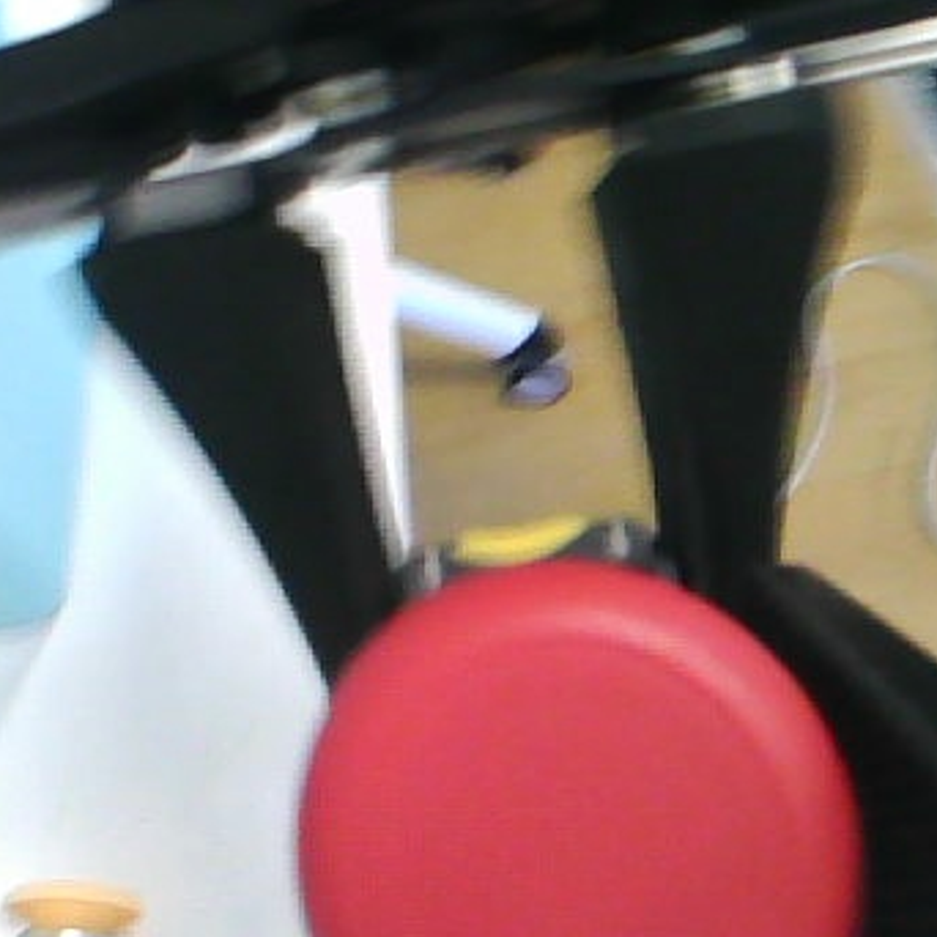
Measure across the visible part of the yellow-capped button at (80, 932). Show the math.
Real size ≈ 2.8 cm
Edges: (15, 932), (132, 932)
Size in the image = 132 - 15 = 117 px
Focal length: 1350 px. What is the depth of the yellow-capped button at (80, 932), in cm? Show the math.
Depth = focal length × real size / size in the image = 1350 × 2.8 / 117 = 32.3 cm
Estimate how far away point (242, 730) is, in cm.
41.1
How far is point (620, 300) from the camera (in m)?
0.158
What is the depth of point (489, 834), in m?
0.088
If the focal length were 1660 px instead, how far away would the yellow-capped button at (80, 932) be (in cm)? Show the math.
Depth = focal length × real size / size in the image = 1660 × 2.8 / 117 = 39.7 cm
